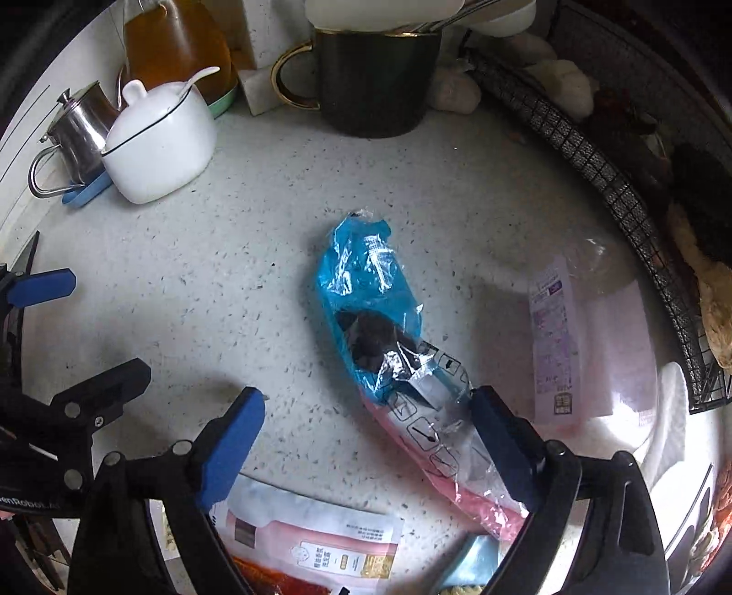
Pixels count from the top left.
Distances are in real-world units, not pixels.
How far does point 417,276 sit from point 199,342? roughly 108 mm
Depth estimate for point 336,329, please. roughly 107 mm
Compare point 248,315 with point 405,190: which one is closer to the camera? point 248,315
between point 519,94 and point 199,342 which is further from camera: point 519,94
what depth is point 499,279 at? roughly 128 mm
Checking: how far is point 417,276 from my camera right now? roughly 128 mm
